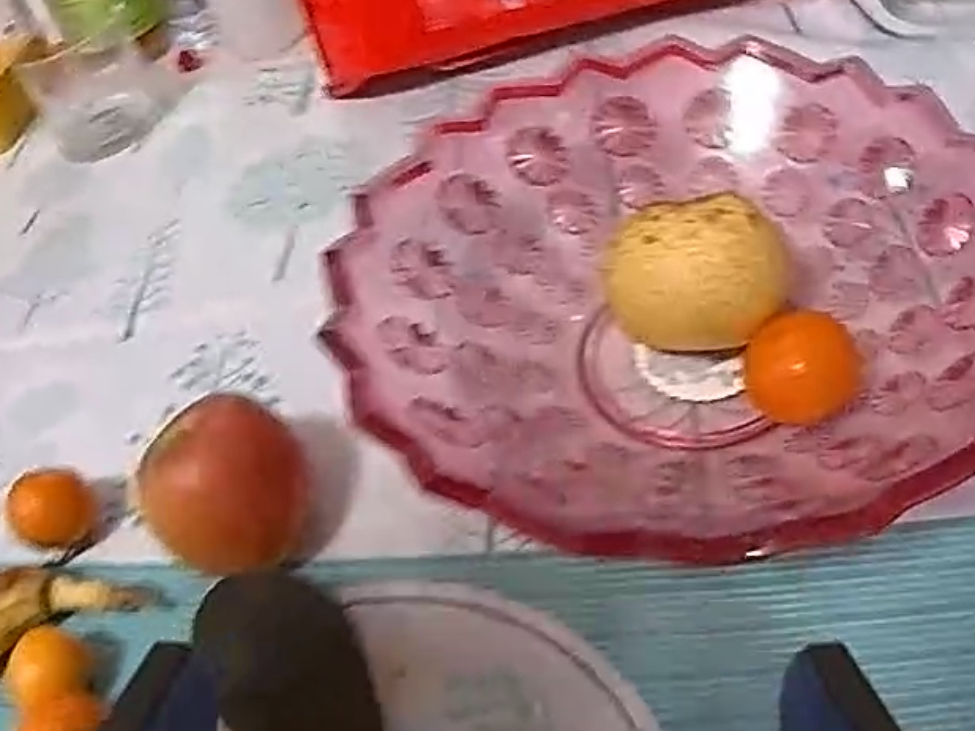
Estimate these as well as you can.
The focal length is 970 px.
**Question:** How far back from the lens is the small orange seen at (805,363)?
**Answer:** 33.2 cm.

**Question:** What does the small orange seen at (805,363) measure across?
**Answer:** 4.3 cm.

